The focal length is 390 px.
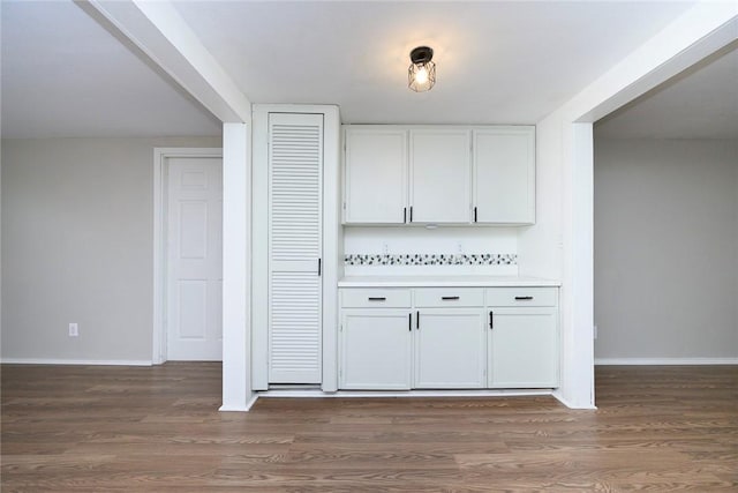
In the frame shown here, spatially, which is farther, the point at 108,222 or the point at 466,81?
the point at 108,222

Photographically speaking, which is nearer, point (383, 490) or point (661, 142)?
point (383, 490)

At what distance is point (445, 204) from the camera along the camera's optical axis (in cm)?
318

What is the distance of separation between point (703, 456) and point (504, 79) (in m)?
2.35

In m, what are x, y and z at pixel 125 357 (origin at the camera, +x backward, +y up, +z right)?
(-3.66, -1.04, -2.29)

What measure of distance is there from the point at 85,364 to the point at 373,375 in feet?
9.14

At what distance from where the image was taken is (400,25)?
1.81 meters

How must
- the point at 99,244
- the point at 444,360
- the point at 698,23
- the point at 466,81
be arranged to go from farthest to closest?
the point at 99,244 → the point at 444,360 → the point at 466,81 → the point at 698,23

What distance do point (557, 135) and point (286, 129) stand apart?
6.51ft

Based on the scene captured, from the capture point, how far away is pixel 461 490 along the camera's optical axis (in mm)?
1801

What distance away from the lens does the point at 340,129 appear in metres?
3.12

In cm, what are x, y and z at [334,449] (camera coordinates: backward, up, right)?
(-215, -112, -19)

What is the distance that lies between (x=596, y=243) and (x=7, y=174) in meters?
5.58

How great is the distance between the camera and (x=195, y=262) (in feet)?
12.3

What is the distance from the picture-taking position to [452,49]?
6.59ft

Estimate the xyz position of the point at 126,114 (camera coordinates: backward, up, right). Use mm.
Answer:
(-3086, 1040, -1921)

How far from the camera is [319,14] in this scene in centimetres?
174

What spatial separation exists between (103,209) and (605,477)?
433cm

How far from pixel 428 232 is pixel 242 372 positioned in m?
1.93

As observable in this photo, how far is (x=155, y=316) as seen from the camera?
12.0ft

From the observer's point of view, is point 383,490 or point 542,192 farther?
point 542,192

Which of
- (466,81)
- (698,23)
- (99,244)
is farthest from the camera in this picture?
(99,244)

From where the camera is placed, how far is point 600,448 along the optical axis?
2158mm
